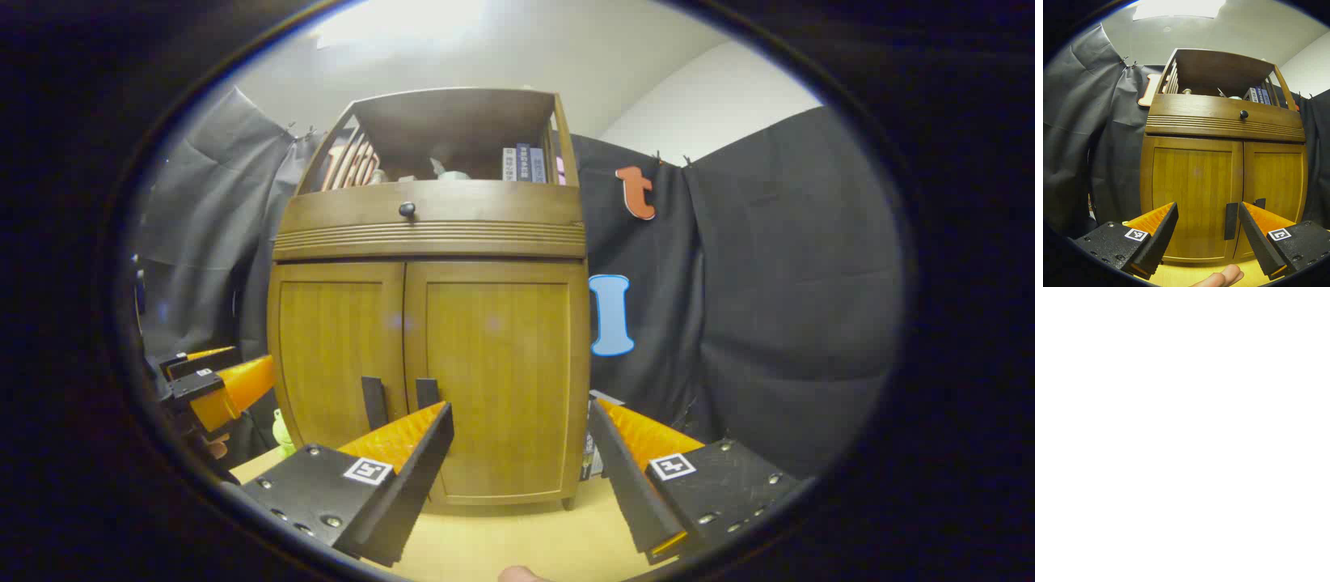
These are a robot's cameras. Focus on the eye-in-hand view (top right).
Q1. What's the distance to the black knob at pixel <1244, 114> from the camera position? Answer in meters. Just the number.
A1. 0.322

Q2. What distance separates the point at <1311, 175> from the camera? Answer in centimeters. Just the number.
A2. 54.9

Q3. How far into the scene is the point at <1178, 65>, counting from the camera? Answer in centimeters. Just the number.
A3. 60.9

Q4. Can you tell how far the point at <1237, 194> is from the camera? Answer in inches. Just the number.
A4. 11.6

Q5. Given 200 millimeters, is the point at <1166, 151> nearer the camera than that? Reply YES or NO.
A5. NO.

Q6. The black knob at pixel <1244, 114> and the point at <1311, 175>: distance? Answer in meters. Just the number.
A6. 0.833

